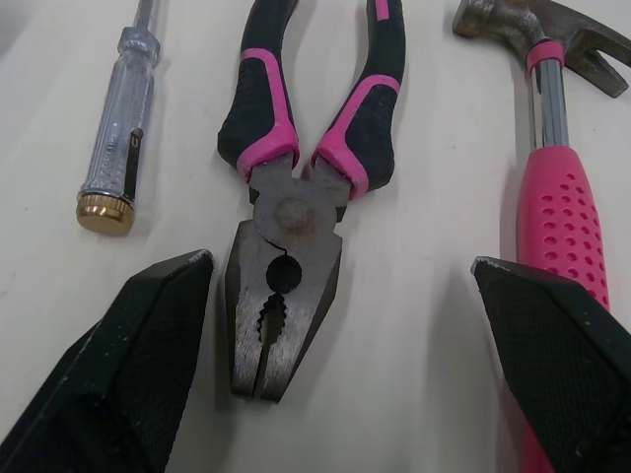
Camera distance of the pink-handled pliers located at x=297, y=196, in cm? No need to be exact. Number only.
10

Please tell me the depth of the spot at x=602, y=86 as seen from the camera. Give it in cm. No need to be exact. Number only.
15

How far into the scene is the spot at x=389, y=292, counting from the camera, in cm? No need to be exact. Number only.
10

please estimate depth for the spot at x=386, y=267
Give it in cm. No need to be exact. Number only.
11

